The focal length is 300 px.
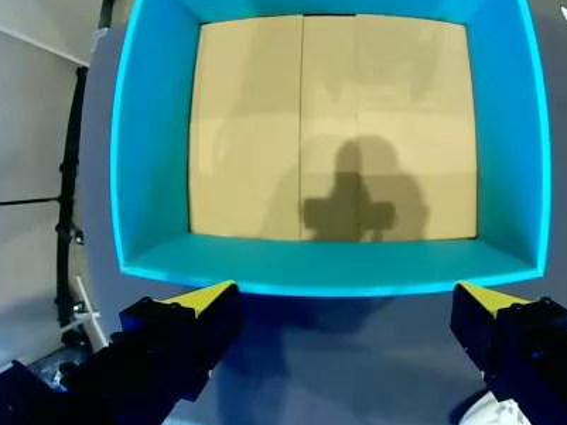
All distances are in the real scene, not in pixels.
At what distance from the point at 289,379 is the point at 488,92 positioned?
0.454m

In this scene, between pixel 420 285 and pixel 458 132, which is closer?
pixel 420 285

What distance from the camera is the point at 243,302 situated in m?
0.383

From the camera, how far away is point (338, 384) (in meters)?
0.375

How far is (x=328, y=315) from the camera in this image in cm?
36.1

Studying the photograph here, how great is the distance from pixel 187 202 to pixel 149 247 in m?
0.097

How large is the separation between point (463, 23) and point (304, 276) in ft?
1.160

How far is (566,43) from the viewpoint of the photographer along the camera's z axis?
236 mm

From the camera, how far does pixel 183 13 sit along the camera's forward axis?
294 millimetres

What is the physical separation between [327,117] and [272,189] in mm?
105

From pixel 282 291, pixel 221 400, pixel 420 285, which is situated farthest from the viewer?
pixel 221 400

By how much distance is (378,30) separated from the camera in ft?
0.975

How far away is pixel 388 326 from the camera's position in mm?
348

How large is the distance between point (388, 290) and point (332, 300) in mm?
165

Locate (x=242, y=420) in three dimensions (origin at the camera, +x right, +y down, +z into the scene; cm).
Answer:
(-9.1, 35.6, 42.2)

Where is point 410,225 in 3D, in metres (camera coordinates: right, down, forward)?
(0.145, 0.017, 0.322)

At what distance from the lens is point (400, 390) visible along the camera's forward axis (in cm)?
35.8

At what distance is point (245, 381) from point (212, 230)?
0.237 meters

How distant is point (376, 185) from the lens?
1.066 ft

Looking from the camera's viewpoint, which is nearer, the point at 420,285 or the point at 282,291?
the point at 420,285

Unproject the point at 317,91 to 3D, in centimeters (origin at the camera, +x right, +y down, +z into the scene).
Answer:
(3.6, -14.0, 32.4)

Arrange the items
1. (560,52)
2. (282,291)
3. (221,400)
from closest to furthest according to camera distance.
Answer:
(282,291) → (560,52) → (221,400)

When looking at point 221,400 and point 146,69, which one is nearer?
point 146,69
